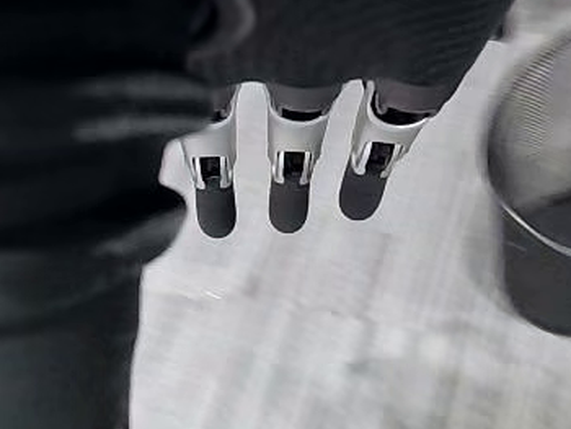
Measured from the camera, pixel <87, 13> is 4.8 centimetres away.
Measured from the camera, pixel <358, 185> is 16.4 centimetres away.
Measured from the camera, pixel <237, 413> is 61.1 centimetres away.
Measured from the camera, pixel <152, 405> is 65.7 centimetres away.
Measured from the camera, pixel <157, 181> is 7.0 centimetres away.
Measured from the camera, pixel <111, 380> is 6.7 centimetres away.
